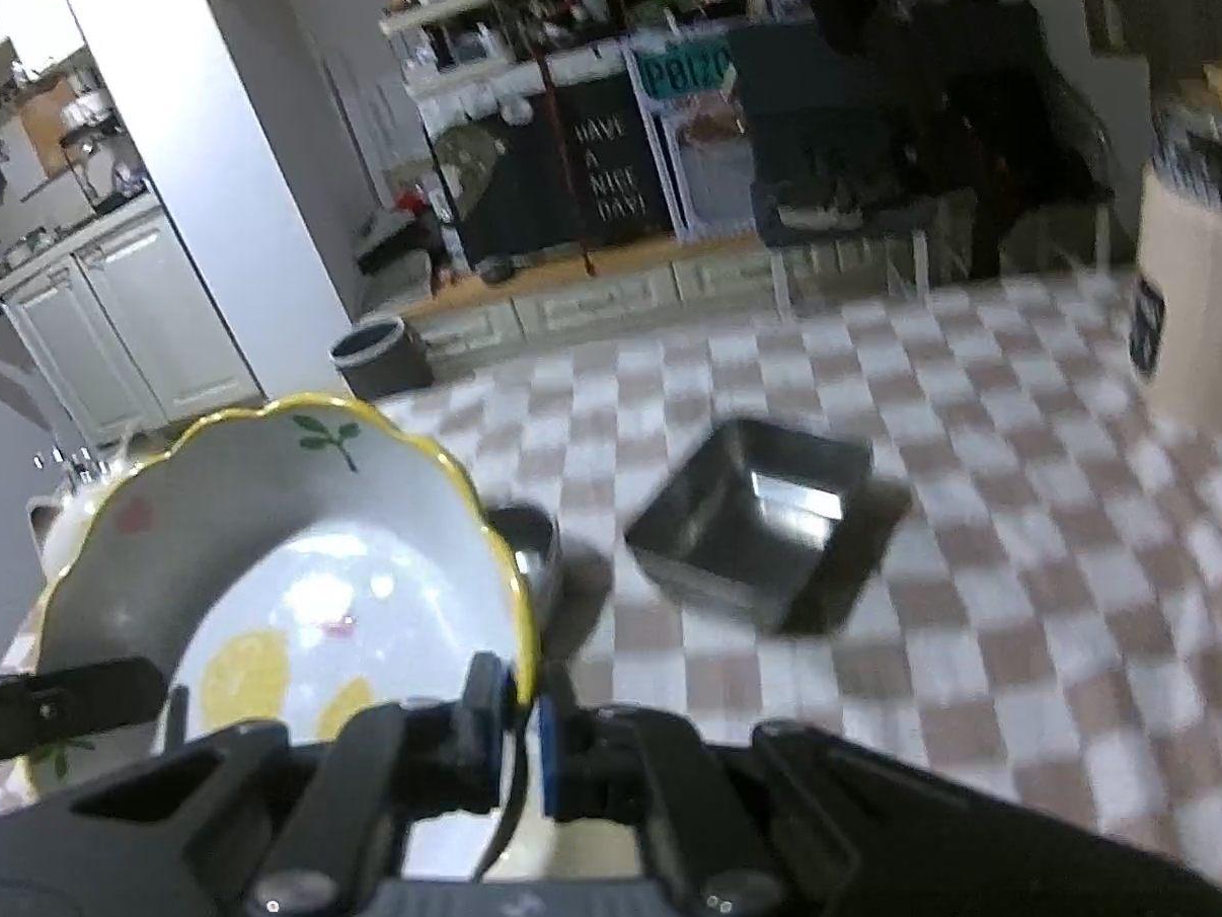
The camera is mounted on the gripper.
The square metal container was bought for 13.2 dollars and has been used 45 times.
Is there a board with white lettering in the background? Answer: Yes, a dark board in the background has white lettering on it.
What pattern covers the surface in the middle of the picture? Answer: It is covered in a brown and white checkered pattern.
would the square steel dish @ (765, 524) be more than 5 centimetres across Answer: yes
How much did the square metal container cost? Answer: 13.2 dollars
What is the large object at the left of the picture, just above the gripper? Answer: It is a white bowl with a wavy yellow rim and fruit and leaf decorations.
